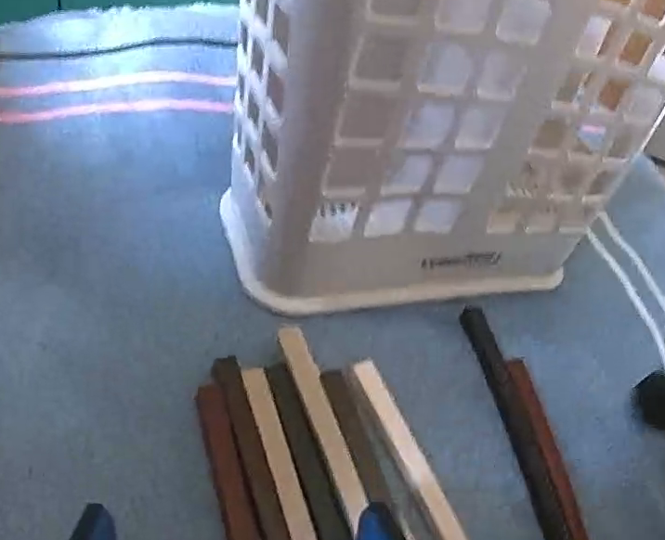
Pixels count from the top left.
### Camera-to-point (195,13) range (m)? Reply in plain English.
In this image, the depth of point (195,13) is roughly 0.245 metres.

### Which is further into the scene, the chopsticks at (323,518) or point (567,392)? Reply in plain English.
Ranking the chopsticks at (323,518) and point (567,392) by depth, the farther comes out as point (567,392).

### what depth is point (403,473) at
Answer in m. Reply in plain English.
By my estimate, point (403,473) is 0.148 metres from the camera.

